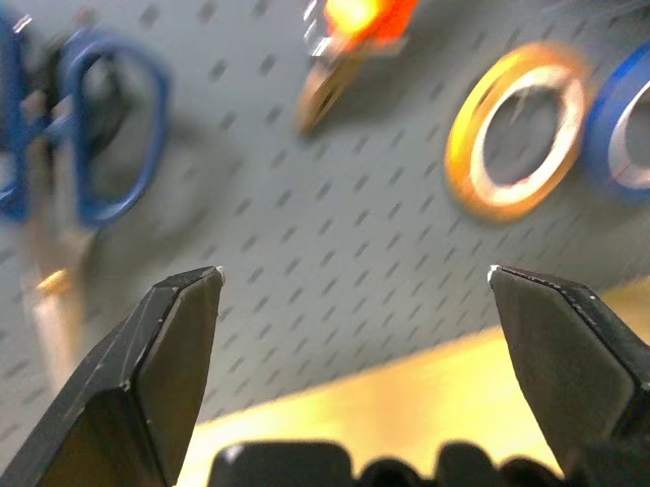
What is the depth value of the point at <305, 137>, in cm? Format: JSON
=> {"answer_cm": 22.1}
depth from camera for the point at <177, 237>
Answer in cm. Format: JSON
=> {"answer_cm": 22.7}
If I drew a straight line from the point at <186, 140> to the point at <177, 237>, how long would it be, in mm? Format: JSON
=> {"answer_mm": 57}
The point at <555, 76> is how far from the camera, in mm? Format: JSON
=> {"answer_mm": 242}
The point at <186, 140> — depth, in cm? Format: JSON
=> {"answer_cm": 20.1}
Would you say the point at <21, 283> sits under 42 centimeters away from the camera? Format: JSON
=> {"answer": true}
